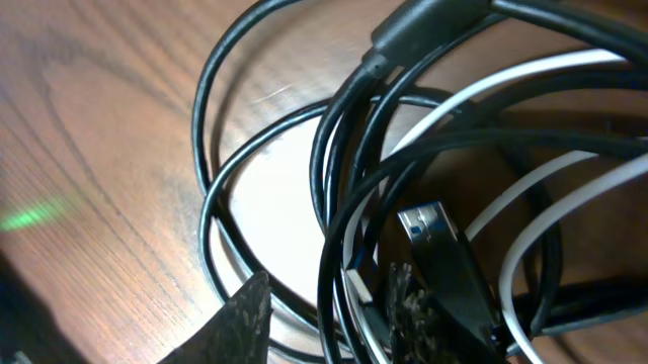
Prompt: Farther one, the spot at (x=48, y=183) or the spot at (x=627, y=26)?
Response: spot at (x=48, y=183)

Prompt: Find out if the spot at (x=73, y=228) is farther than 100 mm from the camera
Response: yes

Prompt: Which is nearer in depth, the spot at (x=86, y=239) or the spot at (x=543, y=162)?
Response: spot at (x=543, y=162)

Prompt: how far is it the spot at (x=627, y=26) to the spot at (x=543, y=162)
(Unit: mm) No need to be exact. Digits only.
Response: 35

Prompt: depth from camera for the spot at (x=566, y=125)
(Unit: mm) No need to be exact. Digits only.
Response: 87

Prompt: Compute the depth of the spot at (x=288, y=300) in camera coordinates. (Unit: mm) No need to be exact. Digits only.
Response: 139

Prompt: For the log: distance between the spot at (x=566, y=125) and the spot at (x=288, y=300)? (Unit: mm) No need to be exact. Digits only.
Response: 116

